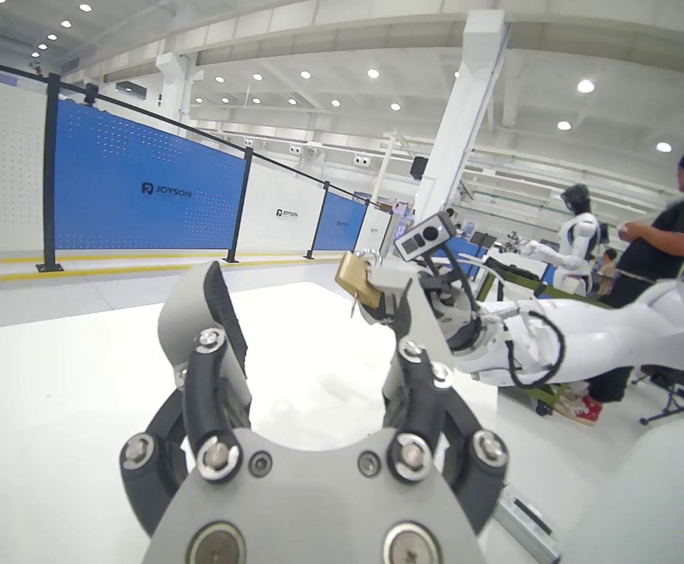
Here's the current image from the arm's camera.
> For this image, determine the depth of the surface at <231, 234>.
~260.4 centimeters
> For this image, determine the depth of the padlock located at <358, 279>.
~21.2 centimeters
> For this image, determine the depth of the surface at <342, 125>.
~697.5 centimeters
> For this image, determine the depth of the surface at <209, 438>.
~6.9 centimeters
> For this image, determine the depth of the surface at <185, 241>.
~225.8 centimeters
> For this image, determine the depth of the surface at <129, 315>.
~43.9 centimeters
